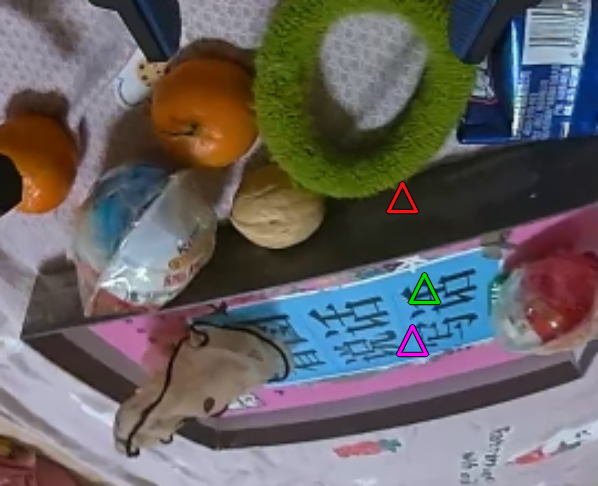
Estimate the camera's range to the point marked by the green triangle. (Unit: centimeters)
approximately 24.9 centimetres
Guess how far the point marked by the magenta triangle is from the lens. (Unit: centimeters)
approximately 29.7 centimetres
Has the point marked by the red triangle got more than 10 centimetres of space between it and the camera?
yes
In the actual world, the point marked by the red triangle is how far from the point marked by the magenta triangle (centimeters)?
approximately 13.7 centimetres
